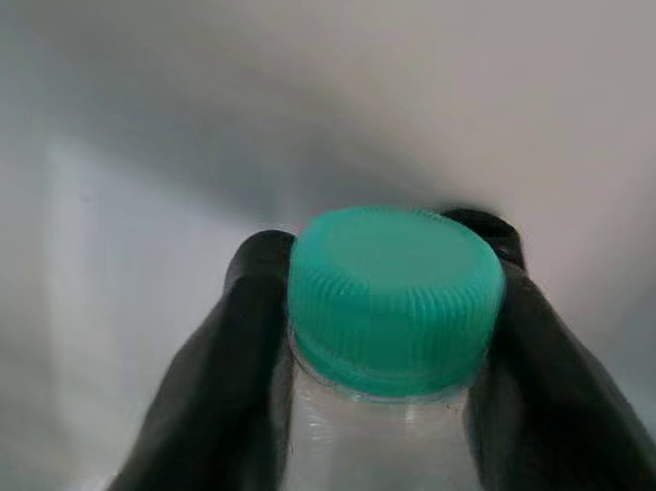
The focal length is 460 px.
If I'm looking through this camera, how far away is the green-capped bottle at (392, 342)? about 63 millimeters
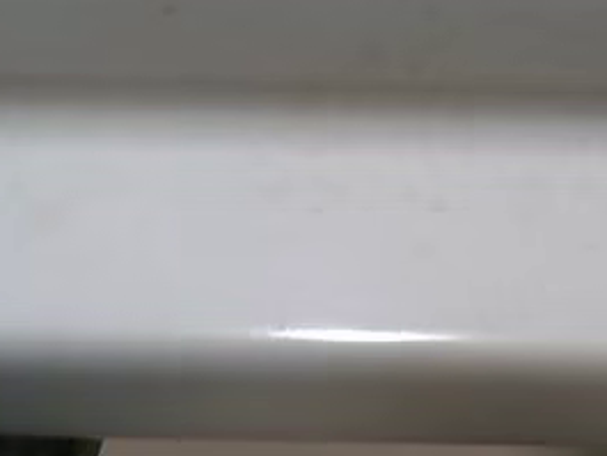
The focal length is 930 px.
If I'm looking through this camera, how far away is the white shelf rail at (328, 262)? about 65 millimeters
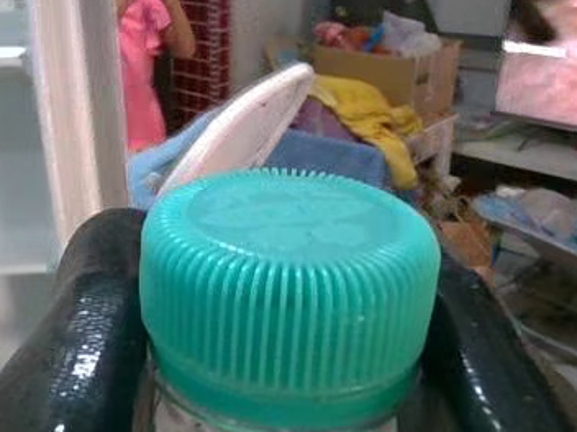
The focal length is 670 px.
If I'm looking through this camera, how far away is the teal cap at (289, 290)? about 61 millimeters
